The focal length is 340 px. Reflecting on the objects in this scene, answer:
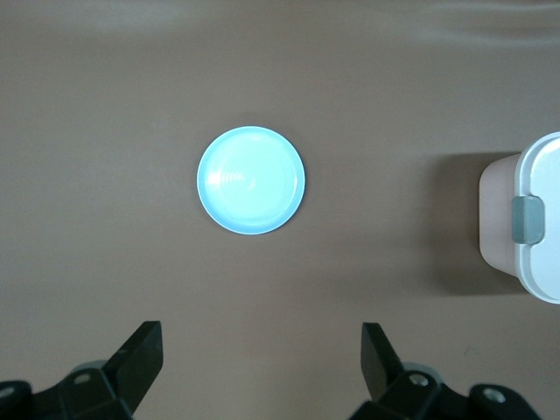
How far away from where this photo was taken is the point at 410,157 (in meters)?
0.605

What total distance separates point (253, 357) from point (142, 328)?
20.26 inches

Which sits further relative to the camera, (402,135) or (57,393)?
(402,135)

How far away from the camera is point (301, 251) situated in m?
0.608

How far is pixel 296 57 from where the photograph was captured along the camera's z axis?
1.955ft

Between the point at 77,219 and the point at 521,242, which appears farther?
the point at 77,219

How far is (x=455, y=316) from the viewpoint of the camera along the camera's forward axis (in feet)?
2.019

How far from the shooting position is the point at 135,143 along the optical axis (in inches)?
23.49

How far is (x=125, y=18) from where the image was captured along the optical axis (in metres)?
0.589

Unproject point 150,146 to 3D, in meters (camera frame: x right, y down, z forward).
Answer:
(-0.233, -0.119, 0.597)

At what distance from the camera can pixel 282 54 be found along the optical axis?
1.953 ft

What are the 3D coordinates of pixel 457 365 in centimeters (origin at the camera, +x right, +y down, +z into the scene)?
(32.1, 27.9, 61.9)

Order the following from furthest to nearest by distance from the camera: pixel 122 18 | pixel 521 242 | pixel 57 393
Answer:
pixel 122 18 > pixel 521 242 > pixel 57 393

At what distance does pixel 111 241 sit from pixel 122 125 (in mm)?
207

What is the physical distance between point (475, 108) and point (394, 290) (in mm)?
358

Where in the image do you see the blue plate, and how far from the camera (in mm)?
(250,180), 597 mm

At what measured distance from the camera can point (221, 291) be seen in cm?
60.8

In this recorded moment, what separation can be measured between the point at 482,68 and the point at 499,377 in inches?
22.20
